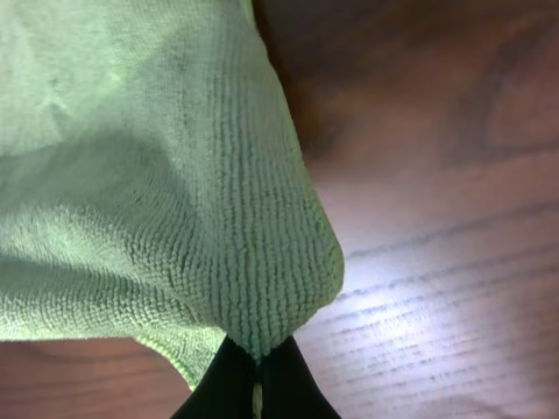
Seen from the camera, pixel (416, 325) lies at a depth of 19 centimeters.
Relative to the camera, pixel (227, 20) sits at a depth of 15 centimeters.
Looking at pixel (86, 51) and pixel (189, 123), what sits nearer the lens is pixel (189, 123).
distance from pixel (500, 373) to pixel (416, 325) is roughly 4 centimeters
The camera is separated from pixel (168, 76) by 16 centimeters.
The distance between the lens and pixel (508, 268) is 17 centimeters.
